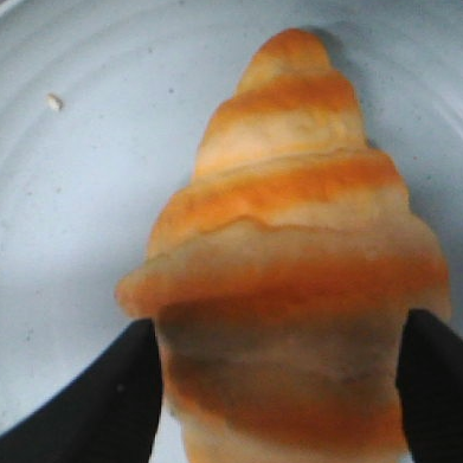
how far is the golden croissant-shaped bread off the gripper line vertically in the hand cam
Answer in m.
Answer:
I'd say 0.014 meters up.
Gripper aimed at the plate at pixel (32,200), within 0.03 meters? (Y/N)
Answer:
N.
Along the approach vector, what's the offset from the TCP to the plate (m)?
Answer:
Around 0.052 meters forward.
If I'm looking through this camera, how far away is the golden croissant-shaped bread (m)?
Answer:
Estimated at 0.125 meters.
